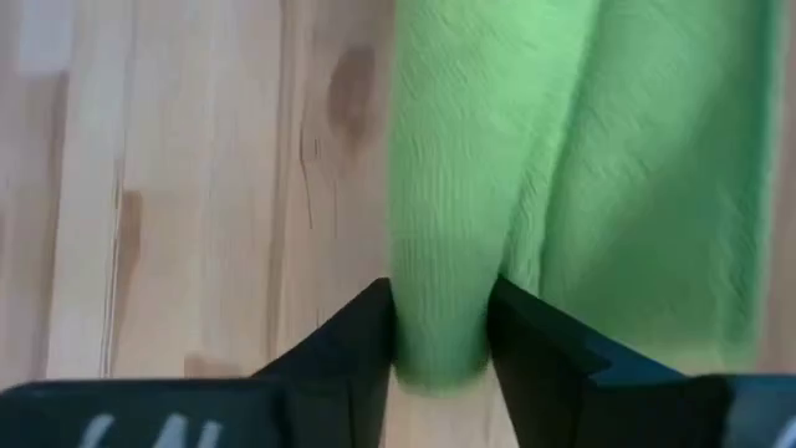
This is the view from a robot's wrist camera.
* **remaining stroke from the gripper tips to the teal towel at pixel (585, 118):** 0.006 m.
* **the teal towel lateral offset from the gripper axis:** Right 0.035 m.
* **EE-frame vertical error the teal towel:** Up 0.046 m.
